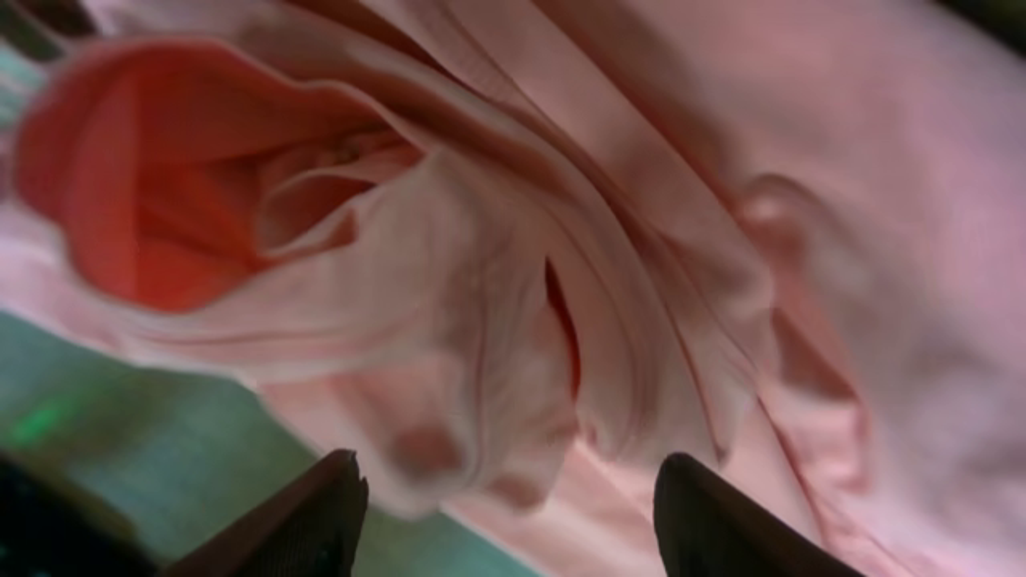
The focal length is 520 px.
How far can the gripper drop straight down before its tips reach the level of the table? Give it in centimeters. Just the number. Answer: 7.2
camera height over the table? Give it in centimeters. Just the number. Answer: 14.1
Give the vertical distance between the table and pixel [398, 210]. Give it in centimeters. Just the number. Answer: 4.8
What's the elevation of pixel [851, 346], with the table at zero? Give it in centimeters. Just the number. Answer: 2.1
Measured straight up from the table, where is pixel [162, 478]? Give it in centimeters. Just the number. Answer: 0.0
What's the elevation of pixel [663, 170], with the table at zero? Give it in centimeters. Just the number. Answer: 2.0
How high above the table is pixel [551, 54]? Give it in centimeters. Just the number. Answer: 1.8
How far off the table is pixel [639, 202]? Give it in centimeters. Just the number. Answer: 2.3
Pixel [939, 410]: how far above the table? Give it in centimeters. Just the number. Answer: 2.4
